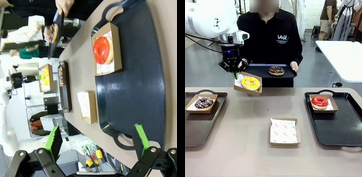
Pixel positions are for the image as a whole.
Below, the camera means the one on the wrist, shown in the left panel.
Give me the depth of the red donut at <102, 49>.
About 39.6 cm.

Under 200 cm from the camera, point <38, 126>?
No.

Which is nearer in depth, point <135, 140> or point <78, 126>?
Point <135, 140>.

